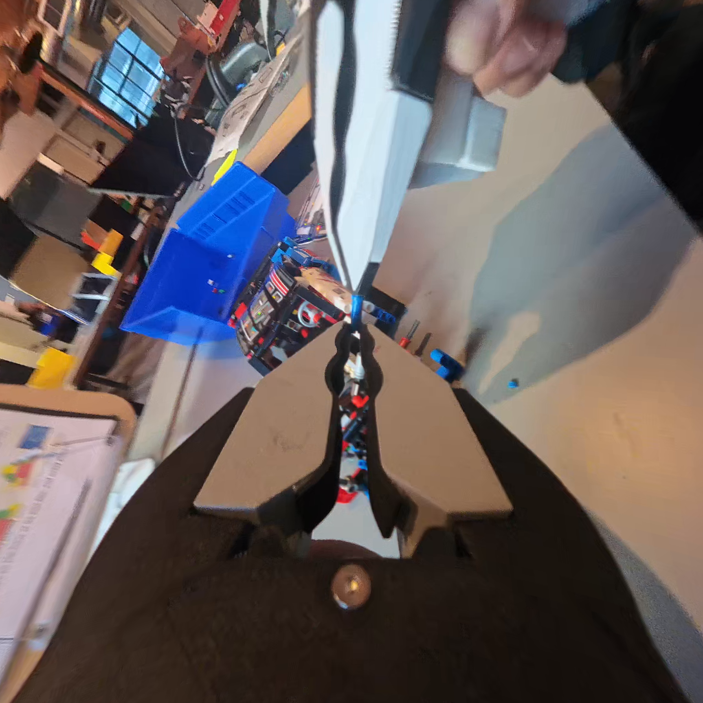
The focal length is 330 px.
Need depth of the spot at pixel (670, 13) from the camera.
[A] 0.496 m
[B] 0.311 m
A
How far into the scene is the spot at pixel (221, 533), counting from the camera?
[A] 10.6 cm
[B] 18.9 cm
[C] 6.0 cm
C
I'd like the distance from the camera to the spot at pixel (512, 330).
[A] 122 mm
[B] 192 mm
B
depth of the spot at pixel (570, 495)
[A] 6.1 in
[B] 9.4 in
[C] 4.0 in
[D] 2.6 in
D
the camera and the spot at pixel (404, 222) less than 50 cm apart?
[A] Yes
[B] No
A
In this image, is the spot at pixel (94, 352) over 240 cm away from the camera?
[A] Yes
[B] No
B
